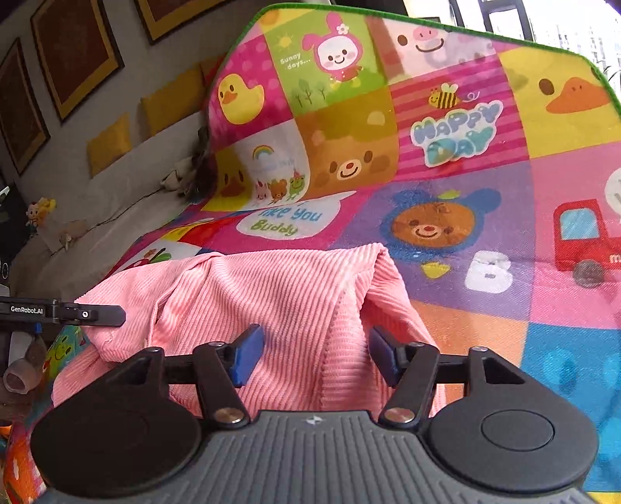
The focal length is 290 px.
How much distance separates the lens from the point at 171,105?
46.39 inches

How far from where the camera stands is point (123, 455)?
0.124ft

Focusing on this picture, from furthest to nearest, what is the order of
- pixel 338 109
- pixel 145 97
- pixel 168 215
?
pixel 145 97
pixel 168 215
pixel 338 109

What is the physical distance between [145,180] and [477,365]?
5.202ft

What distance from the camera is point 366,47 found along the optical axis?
398mm

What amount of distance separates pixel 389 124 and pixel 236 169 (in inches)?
16.53

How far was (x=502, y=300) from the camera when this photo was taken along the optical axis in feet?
0.571

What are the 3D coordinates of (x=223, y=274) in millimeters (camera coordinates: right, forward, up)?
(-56, 172, -7)

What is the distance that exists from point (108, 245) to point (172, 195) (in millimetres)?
337

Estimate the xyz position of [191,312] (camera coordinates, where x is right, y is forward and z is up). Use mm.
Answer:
(-75, 164, -30)

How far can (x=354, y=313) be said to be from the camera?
0.139 metres

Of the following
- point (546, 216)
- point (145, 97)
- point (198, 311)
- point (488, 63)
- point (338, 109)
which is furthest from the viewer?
point (145, 97)

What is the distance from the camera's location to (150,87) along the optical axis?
1.184 metres

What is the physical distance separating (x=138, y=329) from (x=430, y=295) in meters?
0.215

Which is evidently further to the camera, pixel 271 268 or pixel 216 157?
pixel 216 157

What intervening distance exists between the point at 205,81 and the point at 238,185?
851 mm

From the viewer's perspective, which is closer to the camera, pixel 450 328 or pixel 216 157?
pixel 450 328

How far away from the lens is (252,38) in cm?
44.5

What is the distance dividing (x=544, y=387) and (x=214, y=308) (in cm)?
16.1

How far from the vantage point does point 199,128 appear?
44.81 inches

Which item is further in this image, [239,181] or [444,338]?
[239,181]

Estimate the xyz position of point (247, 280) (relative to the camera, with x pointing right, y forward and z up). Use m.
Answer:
(-0.039, 0.165, -0.010)

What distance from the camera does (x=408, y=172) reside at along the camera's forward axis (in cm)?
38.0
